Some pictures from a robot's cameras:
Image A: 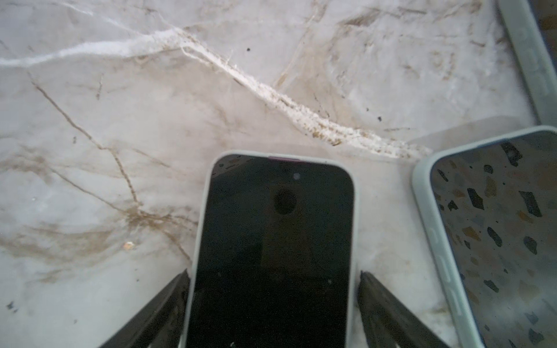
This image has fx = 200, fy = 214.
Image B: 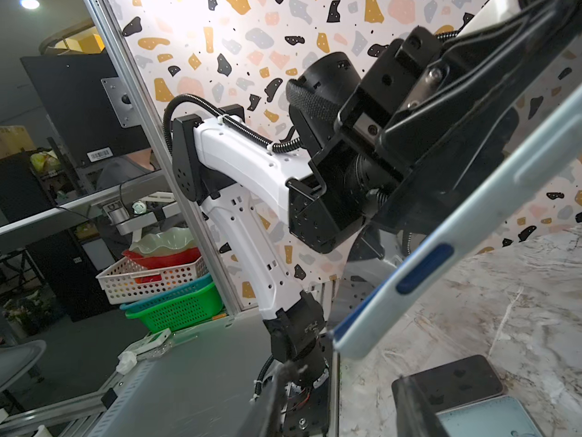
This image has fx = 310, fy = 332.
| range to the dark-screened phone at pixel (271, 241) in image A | 90 millimetres |
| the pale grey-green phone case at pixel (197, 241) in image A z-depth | 92 millimetres |
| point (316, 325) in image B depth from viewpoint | 503 millimetres |
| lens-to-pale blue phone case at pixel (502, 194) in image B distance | 70 millimetres |
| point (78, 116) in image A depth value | 112 millimetres |
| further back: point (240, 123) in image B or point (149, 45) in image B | point (149, 45) in image B |
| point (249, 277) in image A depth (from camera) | 88 millimetres |
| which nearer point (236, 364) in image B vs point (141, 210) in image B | point (236, 364) in image B |
